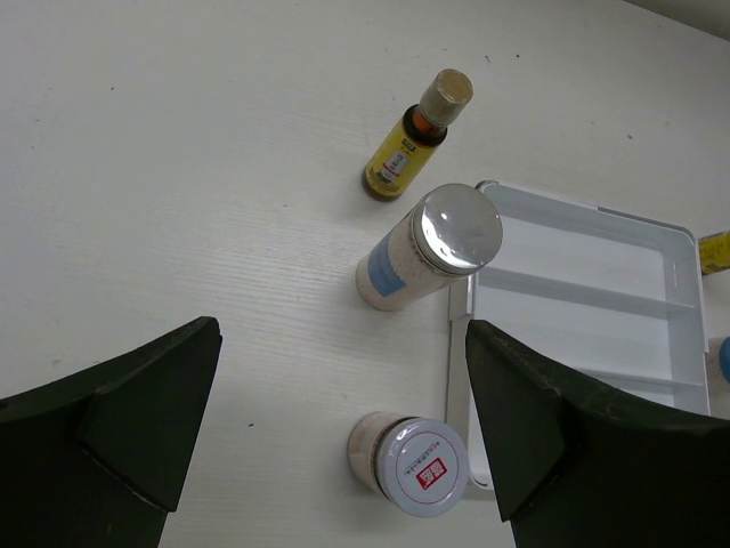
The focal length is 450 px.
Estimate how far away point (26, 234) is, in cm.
34.5
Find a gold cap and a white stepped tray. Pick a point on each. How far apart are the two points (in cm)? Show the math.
Gold cap: pixel (449, 91), depth ≈ 29.6 cm
White stepped tray: pixel (597, 285), depth ≈ 47.5 cm
Difference across the image ≈ 23.5 cm
Depth difference = 47.5 - 29.6 = 17.9 cm
Total distance = √(difference across the image² + depth difference²) = √(23.5² + 17.9²) = 29.5 cm
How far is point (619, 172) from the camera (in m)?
0.531
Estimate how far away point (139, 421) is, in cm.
9.9
